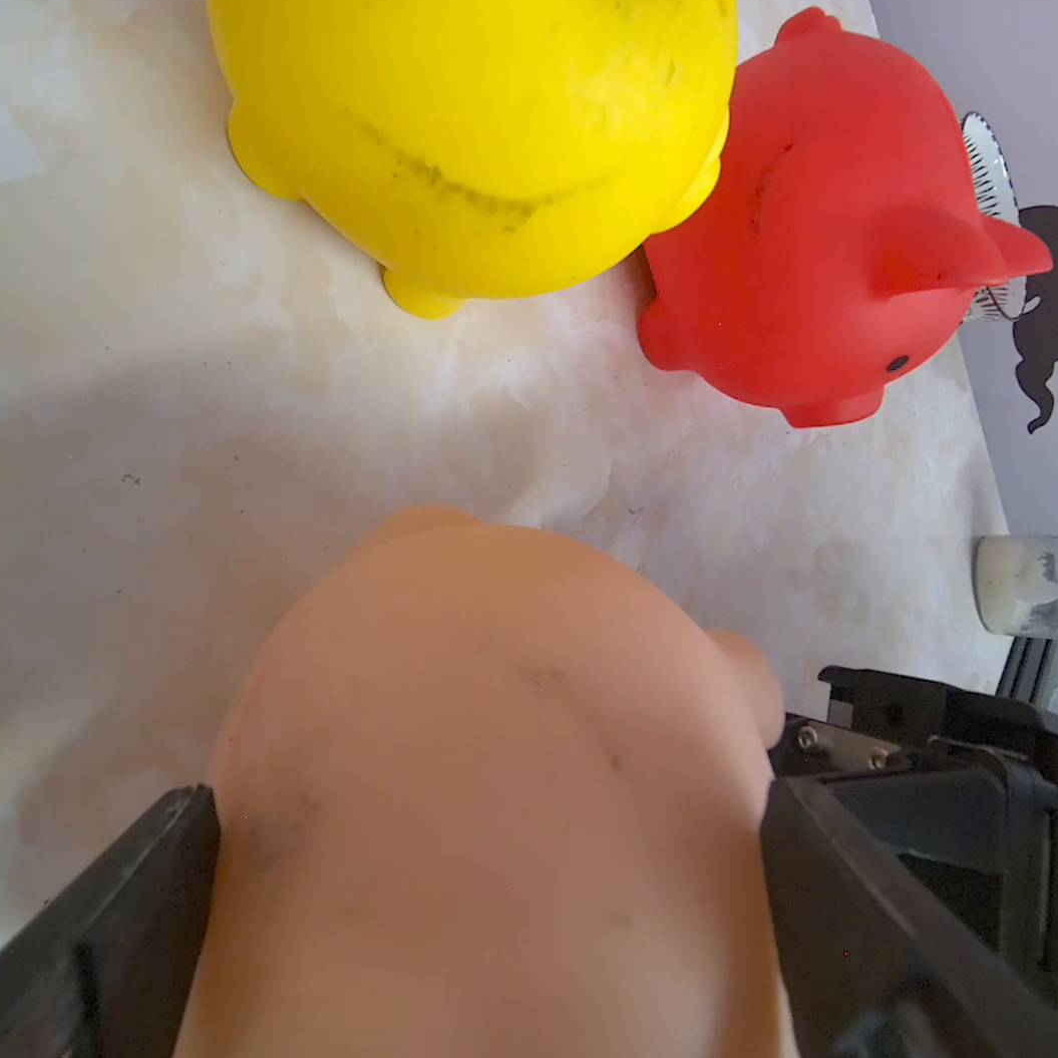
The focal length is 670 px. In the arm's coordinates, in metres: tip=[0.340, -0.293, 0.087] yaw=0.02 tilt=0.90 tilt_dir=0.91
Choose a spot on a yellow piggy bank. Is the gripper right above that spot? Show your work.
Yellow piggy bank: pixel (476, 37)
Spot straight below the gripper: (480, 830)
Gap right in the picture: about -0.006 m
Gap up in the picture: about 0.113 m
Picture right, in the arm's axes = (cos(yaw), sin(yaw)) = (cos(0.02), sin(0.02)) = (1.000, 0.020)
Picture up, in the arm's axes = (-sin(yaw), cos(yaw)) = (-0.020, 1.000)
Move = gap right * picture right + gap up * picture up = -0.006 * (1.000, 0.020) + 0.113 * (-0.020, 1.000) = (-0.008, 0.113) m
Target = tip + move = (0.340, -0.293) + (-0.008, 0.113) = (0.332, -0.180) m
Distance to move = sqrt((-0.008)^2 + 0.113^2) = 0.113 m
Lined up (within 0.02 m)? 0.113 >= 0.02, so no
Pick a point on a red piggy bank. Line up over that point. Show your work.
Red piggy bank: pixel (837, 251)
Spot straight below the gripper: (480, 830)
Gap right in the picture: about 0.132 m
Gap up in the picture: about 0.122 m
Picture right, in the arm's axes = (cos(yaw), sin(yaw)) = (cos(0.02), sin(0.02)) = (1.000, 0.020)
Picture up, in the arm's axes = (-sin(yaw), cos(yaw)) = (-0.020, 1.000)
Move = gap right * picture right + gap up * picture up = 0.132 * (1.000, 0.020) + 0.122 * (-0.020, 1.000) = (0.130, 0.125) m
Target = tip + move = (0.340, -0.293) + (0.130, 0.125) = (0.470, -0.168) m
Distance to move = sqrt(0.130^2 + 0.125^2) = 0.180 m
Lined up before moving (within 0.02 m)? 0.180 >= 0.02, so no
